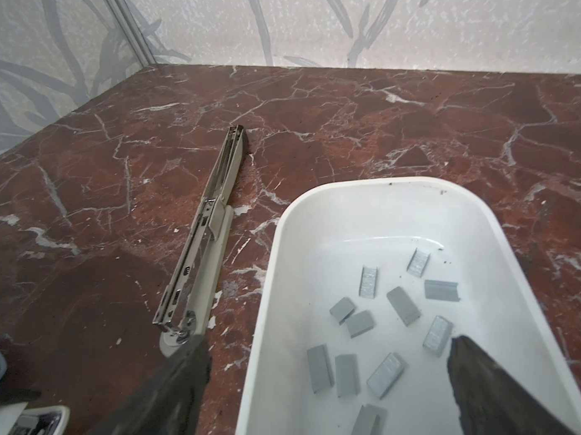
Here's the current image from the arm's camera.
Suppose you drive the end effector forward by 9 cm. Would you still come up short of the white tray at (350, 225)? yes
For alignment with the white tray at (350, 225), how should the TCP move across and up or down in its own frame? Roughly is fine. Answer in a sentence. Move the gripper 3 cm right and 6 cm down.
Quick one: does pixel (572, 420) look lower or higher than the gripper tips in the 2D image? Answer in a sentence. Pixel (572, 420) is lower in the 2D image.
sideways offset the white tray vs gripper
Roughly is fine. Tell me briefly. 3 cm right, approximately.
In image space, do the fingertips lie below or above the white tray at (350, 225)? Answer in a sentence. In the photo, the fingertips are below the white tray at (350, 225).
